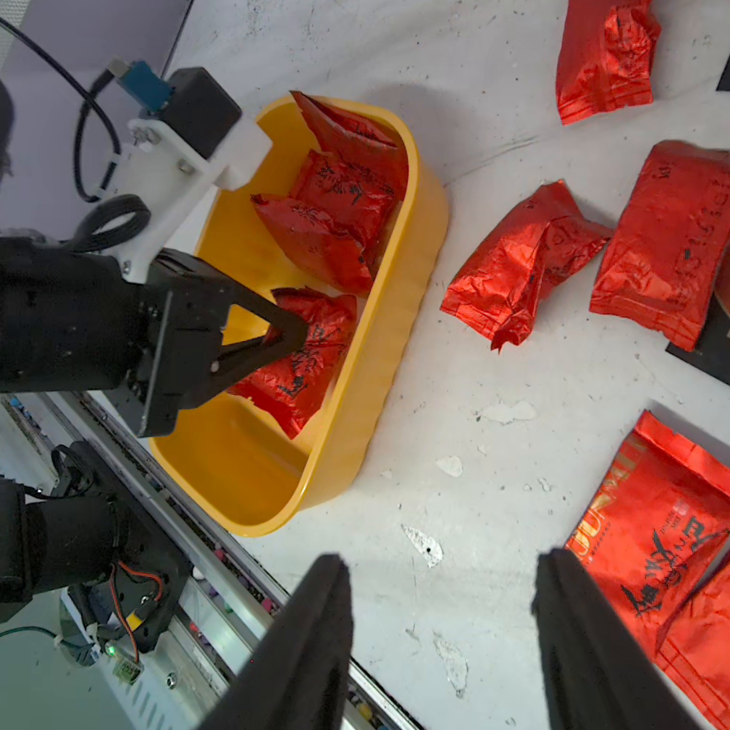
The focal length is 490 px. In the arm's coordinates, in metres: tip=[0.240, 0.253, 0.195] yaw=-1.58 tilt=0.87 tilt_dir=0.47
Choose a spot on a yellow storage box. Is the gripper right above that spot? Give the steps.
Yellow storage box: pixel (240, 477)
Where the gripper would land: (606, 503)
Gap right in the picture ~ -0.232 m
Gap up in the picture ~ 0.005 m
Picture right, in the arm's axes = (cos(yaw), sin(yaw)) = (cos(-1.58), sin(-1.58)) = (-0.009, -1.000)
Picture up, in the arm's axes = (-sin(yaw), cos(yaw)) = (1.000, -0.009)
Move = gap right * picture right + gap up * picture up = -0.232 * (-0.009, -1.000) + 0.005 * (1.000, -0.009) = (0.007, 0.232) m
Goal = tip + move = (0.240, 0.253) + (0.007, 0.232) = (0.247, 0.485) m
Distance to move = sqrt(0.007**2 + 0.232**2) = 0.232 m
Lined up (within 0.02 m)? 0.232 >= 0.02, so no
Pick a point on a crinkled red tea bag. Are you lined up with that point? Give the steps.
Crinkled red tea bag: pixel (312, 357)
Where the gripper would land: (606, 503)
Gap right in the picture ~ -0.170 m
Gap up in the picture ~ 0.075 m
Picture right, in the arm's axes = (cos(yaw), sin(yaw)) = (cos(-1.58), sin(-1.58)) = (-0.009, -1.000)
Picture up, in the arm's axes = (-sin(yaw), cos(yaw)) = (1.000, -0.009)
Move = gap right * picture right + gap up * picture up = -0.170 * (-0.009, -1.000) + 0.075 * (1.000, -0.009) = (0.077, 0.169) m
Goal = tip + move = (0.240, 0.253) + (0.077, 0.169) = (0.317, 0.422) m
Distance to move = sqrt(0.077**2 + 0.169**2) = 0.186 m
Lined up (within 0.02 m)? 0.186 >= 0.02, so no
